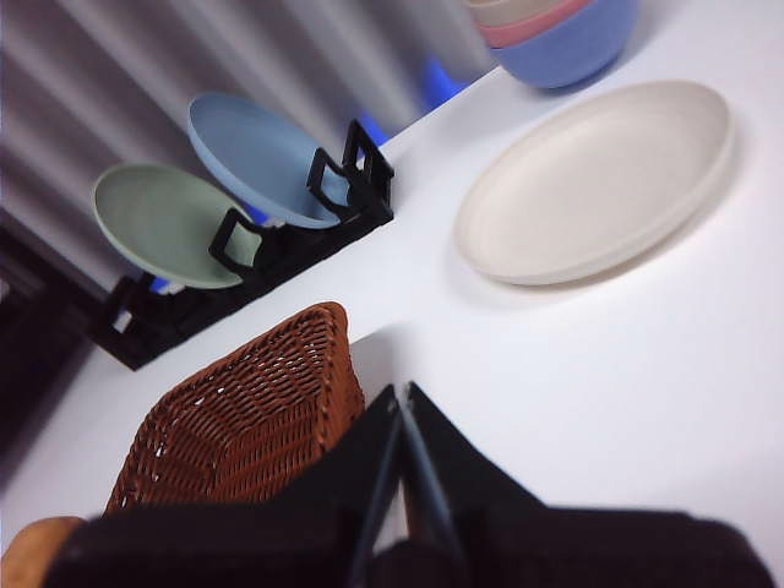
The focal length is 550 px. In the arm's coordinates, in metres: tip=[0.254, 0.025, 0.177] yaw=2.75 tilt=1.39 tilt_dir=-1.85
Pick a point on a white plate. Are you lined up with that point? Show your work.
White plate: at (600, 178)
Going straight down, the gripper lands: below the image
Gap right in the image ~ 0.096 m
Gap up in the image ~ 0.293 m
Image right, in the arm's axes = (cos(yaw), sin(yaw)) = (cos(2.75), sin(2.75)) = (-0.924, 0.382)
Image up, in the arm's axes = (-sin(yaw), cos(yaw)) = (-0.382, -0.924)
Move = gap right * image right + gap up * image up = 0.096 * (-0.924, 0.382) + 0.293 * (-0.382, -0.924) = (-0.201, -0.234) m
Target = tip + move = (0.254, 0.025) + (-0.201, -0.234) = (0.053, -0.209) m
Length of the move = sqrt((-0.201)**2 + (-0.234)**2) = 0.308 m
Lined up (within 0.02 m)? 0.308 >= 0.02, so no
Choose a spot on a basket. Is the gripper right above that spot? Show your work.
Basket: at (245, 430)
Going straight down, the gripper lands: below the image
Gap right in the image ~ -0.231 m
Gap up in the image ~ 0.211 m
Image right, in the arm's axes = (cos(yaw), sin(yaw)) = (cos(2.75), sin(2.75)) = (-0.924, 0.382)
Image up, in the arm's axes = (-sin(yaw), cos(yaw)) = (-0.382, -0.924)
Move = gap right * image right + gap up * image up = -0.231 * (-0.924, 0.382) + 0.211 * (-0.382, -0.924) = (0.133, -0.283) m
Target = tip + move = (0.254, 0.025) + (0.133, -0.283) = (0.387, -0.258) m
Length of the move = sqrt(0.133**2 + (-0.283)**2) = 0.313 m
Lined up (within 0.02 m)? 0.313 >= 0.02, so no
